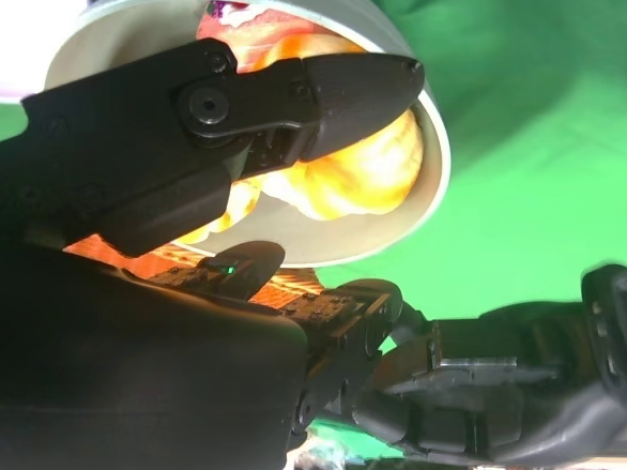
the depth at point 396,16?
Roughly 231 mm.
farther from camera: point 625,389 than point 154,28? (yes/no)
No.
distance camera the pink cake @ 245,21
Roughly 206 mm.
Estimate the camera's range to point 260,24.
Roughly 205 mm.
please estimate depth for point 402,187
Roughly 228 mm.
